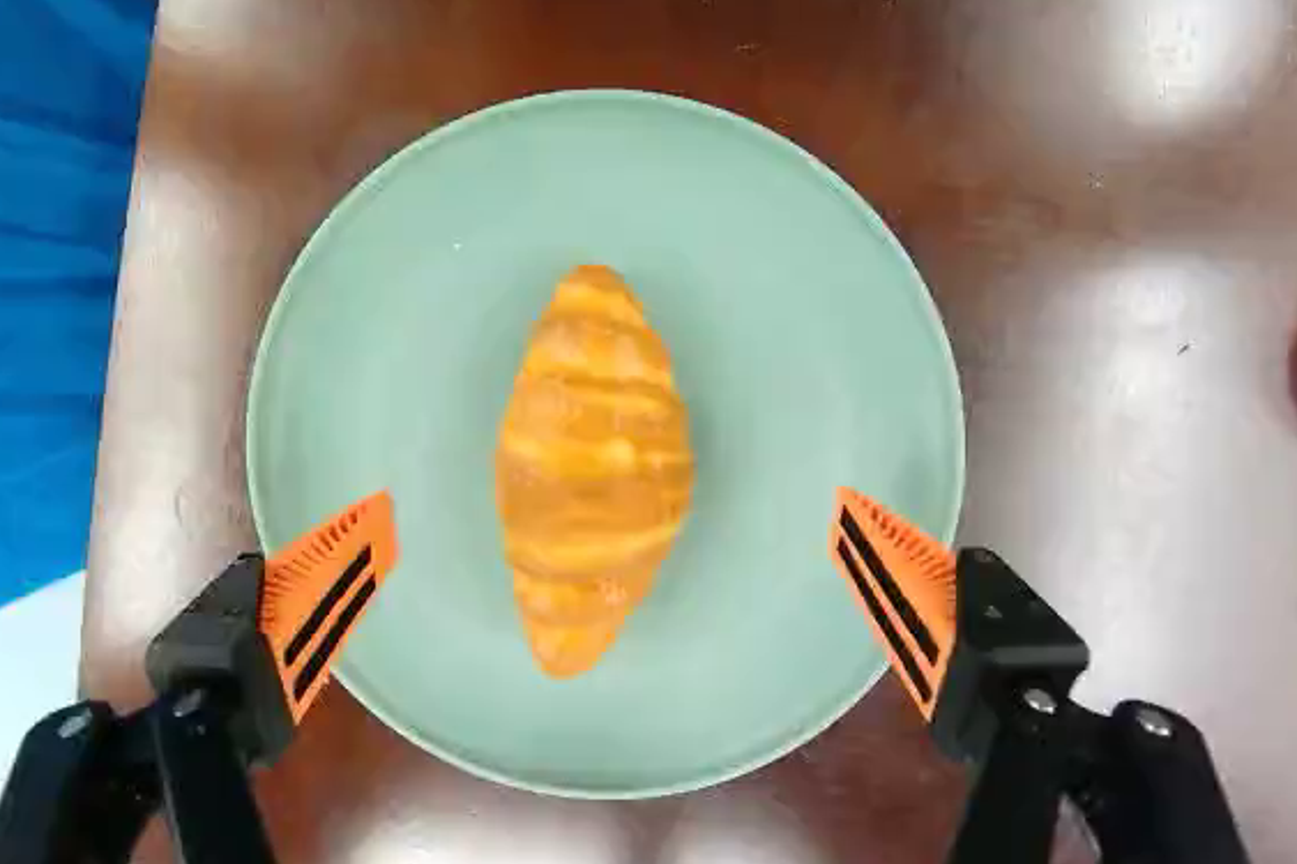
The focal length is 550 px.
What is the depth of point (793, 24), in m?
0.201
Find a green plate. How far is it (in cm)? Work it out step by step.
Pixel: (789, 305)
Edge pixels: (437, 752), (764, 130)
Apparent size = √((764 - 437)² + (752 - 130)²) = 703 px
True size ≈ 25.7 cm
Distance = focal length · true size / apparent size = 550 · 25.7 / 703 = 20.1 cm
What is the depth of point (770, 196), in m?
0.193
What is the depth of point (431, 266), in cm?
20.3
